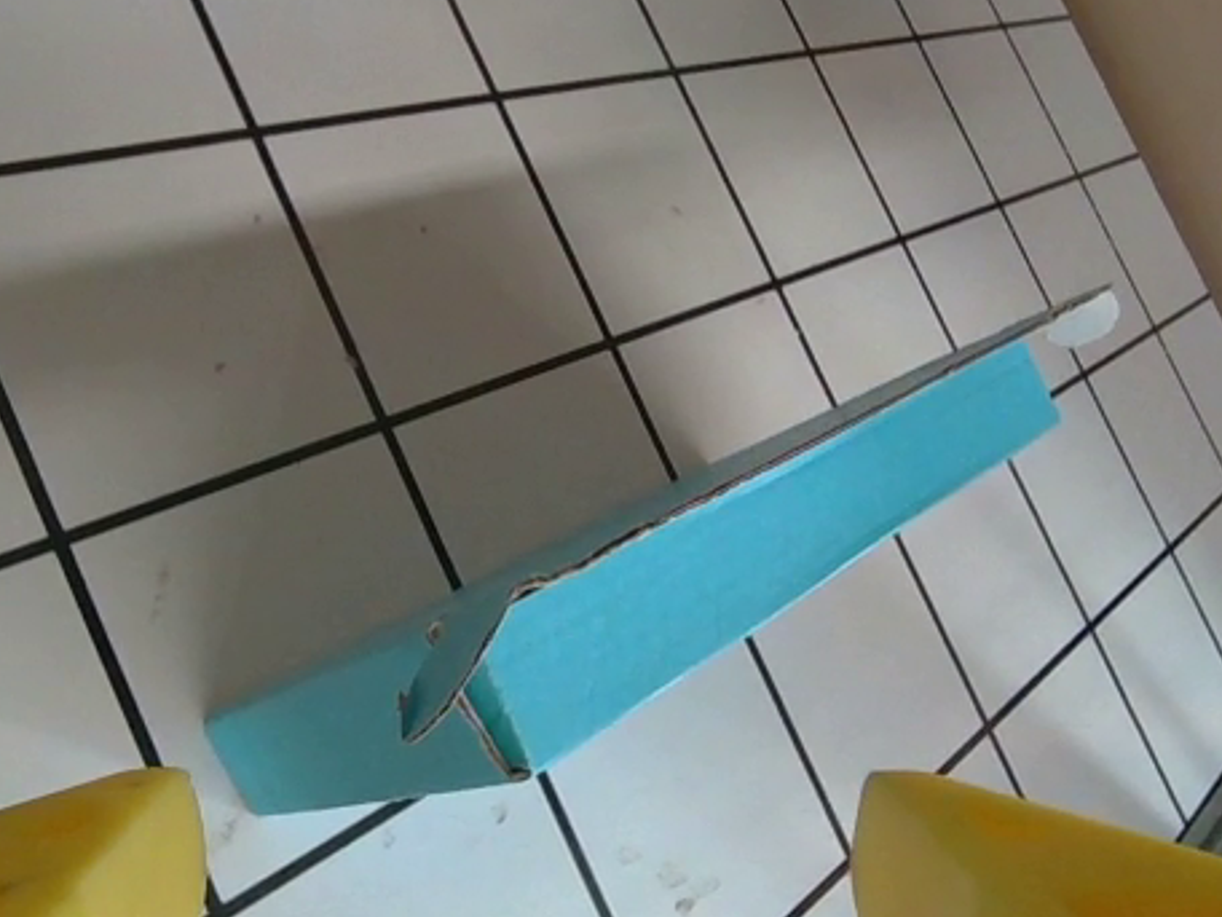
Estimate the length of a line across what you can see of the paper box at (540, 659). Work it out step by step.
True size ~ 23.1 cm
Edge pixels: (247, 806), (1052, 403)
Size in the image = sqrt((1052 - 247)**2 + (806 - 403)**2) = 900 px
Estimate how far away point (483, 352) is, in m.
0.351
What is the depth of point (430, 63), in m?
0.377
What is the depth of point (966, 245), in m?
0.531
